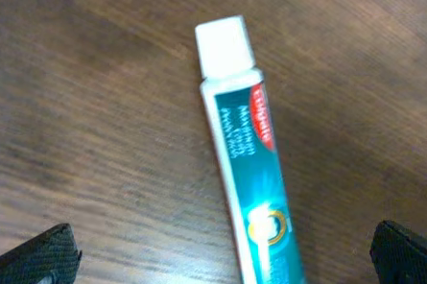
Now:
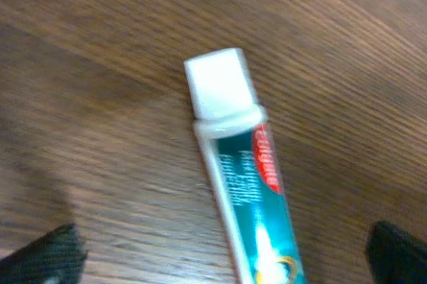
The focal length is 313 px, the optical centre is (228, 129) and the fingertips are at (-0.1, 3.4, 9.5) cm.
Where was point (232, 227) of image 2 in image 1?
[228, 179]
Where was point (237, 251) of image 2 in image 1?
[232, 202]
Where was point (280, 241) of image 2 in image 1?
[271, 195]
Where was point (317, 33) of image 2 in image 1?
[315, 12]
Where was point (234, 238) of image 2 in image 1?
[230, 189]
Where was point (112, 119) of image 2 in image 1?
[127, 76]
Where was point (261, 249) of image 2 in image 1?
[254, 202]
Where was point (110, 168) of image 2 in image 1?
[122, 121]
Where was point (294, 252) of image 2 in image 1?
[284, 208]
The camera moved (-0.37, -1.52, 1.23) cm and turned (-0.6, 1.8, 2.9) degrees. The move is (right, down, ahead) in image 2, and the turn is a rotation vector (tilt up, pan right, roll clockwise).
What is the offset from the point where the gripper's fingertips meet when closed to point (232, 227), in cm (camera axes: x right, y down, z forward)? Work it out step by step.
Same point in image 1: (228, 179)
Lens distortion: small
Without the rotation = (228, 179) rotated by (0.6, -1.8, -2.9) degrees = (221, 176)
Disparity in y = 176 − 227 = -51 px
Pixels from centre = 176 − 129 = 47 px
Depth = (focal length × move down − pixels from centre × move ahead) / disparity = (313 × (-1.52) − 47 × 1.23) / (-51) = (-475.76 − 57.81) / (-51) = -533.57 / (-51) = 10.5 cm
Right of the camera = (x − centre x) × depth / focal length = (232 − 228) × 10.5 / 313 = 0.1 cm
Down from the camera = (y − centre y) × depth / focal length = (227 − 129) × 10.5 / 313 = 3.3 cm
Offset = (right, down, depth) − fingertips = (0.1, 3.3, 10.5) − (-0.1, 3.4, 9.5) = (0.2, -0.1, 1.0) cm
Would closing now pinch that exact spot? maybe
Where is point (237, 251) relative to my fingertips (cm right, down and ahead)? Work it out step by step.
Same point in image 1: (232, 202)
Lens distortion: small
Without the rotation = (232, 202) rotated by (0.6, -1.8, -2.9) degrees = (226, 199)
Disparity in y = 199 − 251 = -52 px
Pixels from centre = 199 − 129 = 70 px
Depth = (focal length × move down − pixels from centre × move ahead) / disparity = (313 × (-1.52) − 70 × 1.23) / (-52) = (-475.76 − 86.1) / (-52) = -561.86 / (-52) = 10.8 cm
Right of the camera = (x − centre x) × depth / focal length = (237 − 228) × 10.8 / 313 = 0.3 cm
Down from the camera = (y − centre y) × depth / focal length = (251 − 129) × 10.8 / 313 = 4.2 cm
Offset = (right, down, depth) − fingertips = (0.3, 4.2, 10.8) − (-0.1, 3.4, 9.5) = (0.4, 0.8, 1.3) cm
Would closing now pinch that exact spot? maybe
